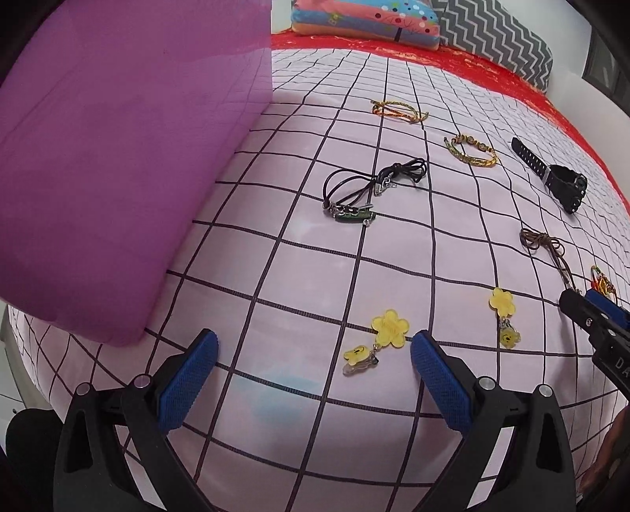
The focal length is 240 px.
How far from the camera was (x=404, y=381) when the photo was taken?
0.10 meters

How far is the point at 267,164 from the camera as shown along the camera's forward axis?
17.5cm

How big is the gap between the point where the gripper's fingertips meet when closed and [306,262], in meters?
0.04

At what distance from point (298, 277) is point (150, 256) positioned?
3.28 inches

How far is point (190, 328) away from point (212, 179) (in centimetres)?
10.6

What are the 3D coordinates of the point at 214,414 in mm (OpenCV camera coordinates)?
(-49, 74, 93)

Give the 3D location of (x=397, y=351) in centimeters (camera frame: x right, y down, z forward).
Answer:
(4.1, 4.4, 11.0)

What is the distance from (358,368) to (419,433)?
48 millimetres

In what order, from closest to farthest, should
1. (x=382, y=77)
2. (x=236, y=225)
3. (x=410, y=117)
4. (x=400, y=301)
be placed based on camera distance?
(x=400, y=301) < (x=236, y=225) < (x=410, y=117) < (x=382, y=77)

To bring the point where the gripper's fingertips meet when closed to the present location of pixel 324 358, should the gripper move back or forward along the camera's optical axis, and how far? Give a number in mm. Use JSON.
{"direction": "back", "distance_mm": 21}

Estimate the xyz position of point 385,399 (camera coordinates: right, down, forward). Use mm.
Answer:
(33, 65, 98)

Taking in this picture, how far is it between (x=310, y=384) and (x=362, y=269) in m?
0.07

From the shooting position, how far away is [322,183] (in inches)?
6.51

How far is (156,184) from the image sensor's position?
0.10 m

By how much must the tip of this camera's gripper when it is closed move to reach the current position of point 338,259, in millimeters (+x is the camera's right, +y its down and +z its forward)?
(13, -37, 5)

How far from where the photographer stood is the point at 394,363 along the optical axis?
0.11m

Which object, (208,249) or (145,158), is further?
(208,249)

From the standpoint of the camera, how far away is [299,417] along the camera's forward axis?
95 millimetres

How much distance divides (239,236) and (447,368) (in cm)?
13.0

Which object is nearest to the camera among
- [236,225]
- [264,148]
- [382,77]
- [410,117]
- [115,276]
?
[115,276]

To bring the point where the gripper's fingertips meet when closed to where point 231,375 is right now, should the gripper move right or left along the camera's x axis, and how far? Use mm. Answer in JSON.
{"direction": "left", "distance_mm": 41}

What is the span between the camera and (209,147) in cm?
14.0

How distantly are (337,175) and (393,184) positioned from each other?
0.141 ft

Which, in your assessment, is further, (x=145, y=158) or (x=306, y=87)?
(x=306, y=87)

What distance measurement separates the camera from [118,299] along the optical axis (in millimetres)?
86

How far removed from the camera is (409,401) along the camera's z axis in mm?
97

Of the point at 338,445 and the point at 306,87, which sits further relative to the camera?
the point at 306,87
